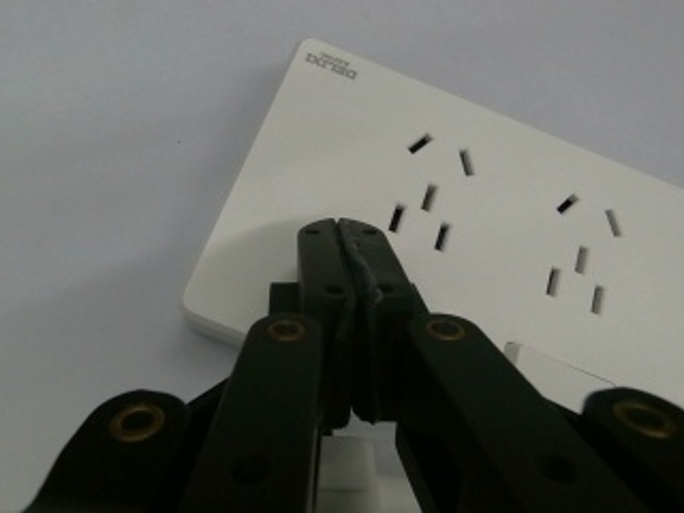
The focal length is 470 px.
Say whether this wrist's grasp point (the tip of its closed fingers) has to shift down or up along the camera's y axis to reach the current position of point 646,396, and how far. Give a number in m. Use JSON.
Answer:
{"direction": "down", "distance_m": 0.017}

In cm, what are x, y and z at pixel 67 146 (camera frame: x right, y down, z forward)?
(-8.3, -3.3, 13.4)

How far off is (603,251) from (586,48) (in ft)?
0.315

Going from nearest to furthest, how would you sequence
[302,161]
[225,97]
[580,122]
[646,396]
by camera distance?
[646,396], [302,161], [225,97], [580,122]

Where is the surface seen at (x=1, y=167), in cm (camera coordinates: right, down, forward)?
(-10.0, -2.6, 12.8)

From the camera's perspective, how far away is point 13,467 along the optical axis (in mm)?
108

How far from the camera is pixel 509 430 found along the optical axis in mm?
57

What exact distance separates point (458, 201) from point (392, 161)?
0.81 inches

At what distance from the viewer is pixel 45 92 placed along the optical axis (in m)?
0.137

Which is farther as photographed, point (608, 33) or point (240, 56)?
point (608, 33)

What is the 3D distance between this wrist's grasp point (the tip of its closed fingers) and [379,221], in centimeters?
1.6

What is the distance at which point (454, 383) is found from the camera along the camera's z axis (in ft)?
0.210

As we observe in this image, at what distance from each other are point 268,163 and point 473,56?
9.8 cm

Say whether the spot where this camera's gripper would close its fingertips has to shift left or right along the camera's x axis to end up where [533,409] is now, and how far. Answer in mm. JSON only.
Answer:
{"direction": "right", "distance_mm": 23}

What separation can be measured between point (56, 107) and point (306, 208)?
0.088 m

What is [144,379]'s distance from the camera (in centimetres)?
12.0

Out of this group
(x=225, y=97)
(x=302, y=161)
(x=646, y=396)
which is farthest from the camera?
(x=225, y=97)

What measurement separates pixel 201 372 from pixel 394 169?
75 mm

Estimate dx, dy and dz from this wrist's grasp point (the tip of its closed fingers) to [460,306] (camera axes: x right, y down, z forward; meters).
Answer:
(0.028, 0.010, 0.006)

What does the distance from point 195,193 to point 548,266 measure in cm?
10.1

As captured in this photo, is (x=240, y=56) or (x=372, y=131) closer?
(x=372, y=131)

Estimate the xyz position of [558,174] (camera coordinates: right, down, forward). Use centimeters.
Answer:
(6.1, -2.3, 13.6)

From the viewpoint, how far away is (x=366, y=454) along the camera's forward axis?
0.090 metres

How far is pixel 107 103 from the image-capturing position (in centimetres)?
14.0

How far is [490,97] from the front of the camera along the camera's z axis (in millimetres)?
168

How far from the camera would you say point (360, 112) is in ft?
0.422
